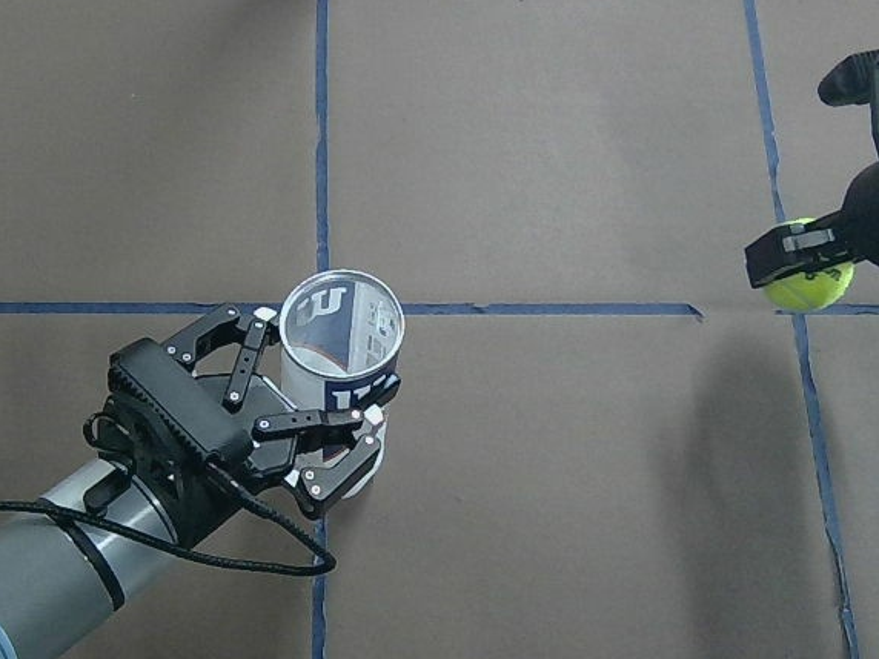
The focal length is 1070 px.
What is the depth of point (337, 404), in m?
0.659
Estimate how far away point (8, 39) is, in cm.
99.1
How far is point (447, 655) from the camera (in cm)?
79.6
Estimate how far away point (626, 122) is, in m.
0.971
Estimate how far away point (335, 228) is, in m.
0.926
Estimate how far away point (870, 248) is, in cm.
67.8
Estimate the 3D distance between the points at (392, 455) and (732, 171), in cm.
40.3
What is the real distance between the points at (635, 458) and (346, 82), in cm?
42.9
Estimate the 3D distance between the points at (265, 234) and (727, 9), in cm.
49.8
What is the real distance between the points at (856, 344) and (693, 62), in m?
0.304
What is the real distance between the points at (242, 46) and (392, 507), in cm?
46.2
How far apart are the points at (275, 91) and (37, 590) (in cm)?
59.0
